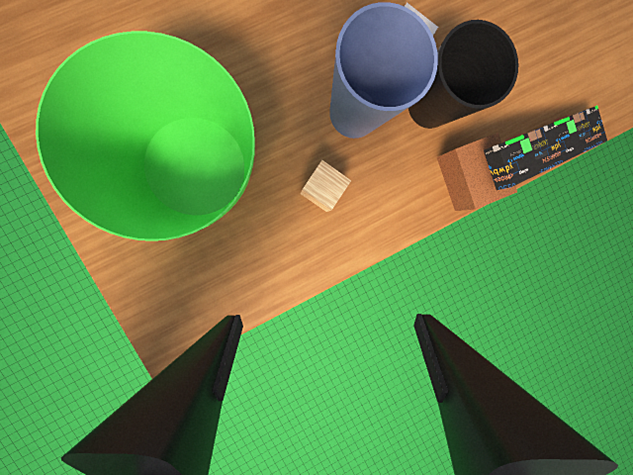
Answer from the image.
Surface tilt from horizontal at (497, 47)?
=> 82°
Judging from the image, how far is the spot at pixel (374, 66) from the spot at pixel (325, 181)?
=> 5 inches
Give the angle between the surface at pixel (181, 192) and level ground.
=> 0°
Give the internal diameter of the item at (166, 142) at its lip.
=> 6 inches
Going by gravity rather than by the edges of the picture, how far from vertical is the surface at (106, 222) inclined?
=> 7°
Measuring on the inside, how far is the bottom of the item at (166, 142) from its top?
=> 4 inches
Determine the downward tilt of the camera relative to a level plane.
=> 83°
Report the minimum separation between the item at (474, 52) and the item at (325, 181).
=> 4 inches
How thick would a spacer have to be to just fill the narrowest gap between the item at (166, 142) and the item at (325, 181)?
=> 2 inches
